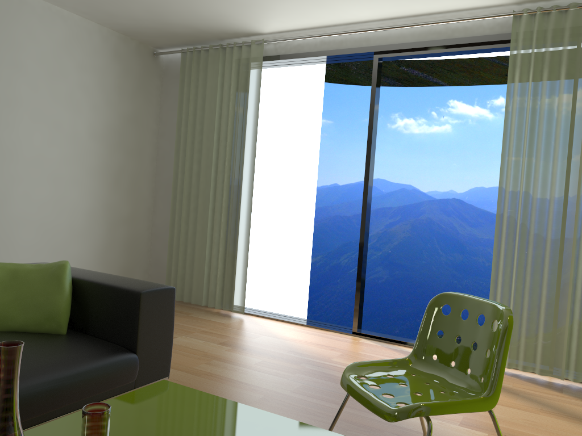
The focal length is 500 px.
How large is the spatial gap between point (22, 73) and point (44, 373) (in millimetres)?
3052

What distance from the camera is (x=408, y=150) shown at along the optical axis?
1025 centimetres

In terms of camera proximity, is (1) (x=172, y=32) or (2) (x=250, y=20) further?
(1) (x=172, y=32)

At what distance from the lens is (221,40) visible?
4.92 metres

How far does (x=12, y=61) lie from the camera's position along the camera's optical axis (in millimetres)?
4027

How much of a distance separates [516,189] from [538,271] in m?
0.60

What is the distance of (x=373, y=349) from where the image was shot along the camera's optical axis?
3946 millimetres

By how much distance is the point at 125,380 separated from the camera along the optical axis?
90.2 inches

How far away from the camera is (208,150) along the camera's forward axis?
196 inches

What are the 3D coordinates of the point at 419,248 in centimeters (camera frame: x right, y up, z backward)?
(260, -63, -1018)

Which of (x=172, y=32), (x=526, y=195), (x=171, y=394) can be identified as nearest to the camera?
(x=171, y=394)

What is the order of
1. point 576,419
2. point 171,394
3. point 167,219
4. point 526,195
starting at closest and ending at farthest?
point 171,394
point 576,419
point 526,195
point 167,219

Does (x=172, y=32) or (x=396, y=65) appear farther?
(x=396, y=65)

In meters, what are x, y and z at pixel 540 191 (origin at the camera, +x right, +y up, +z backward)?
(1.74, 0.19, -3.52)

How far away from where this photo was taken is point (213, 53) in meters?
4.95

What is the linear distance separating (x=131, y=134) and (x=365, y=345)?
3.11 meters

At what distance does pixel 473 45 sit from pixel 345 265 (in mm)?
7017

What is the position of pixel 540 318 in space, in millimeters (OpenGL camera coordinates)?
(1747, -702, -3525)

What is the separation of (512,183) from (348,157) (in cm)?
696

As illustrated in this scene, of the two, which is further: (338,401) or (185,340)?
(185,340)

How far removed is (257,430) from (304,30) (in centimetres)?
370

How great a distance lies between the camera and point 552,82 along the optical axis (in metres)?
3.50

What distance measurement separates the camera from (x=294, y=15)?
13.6 ft
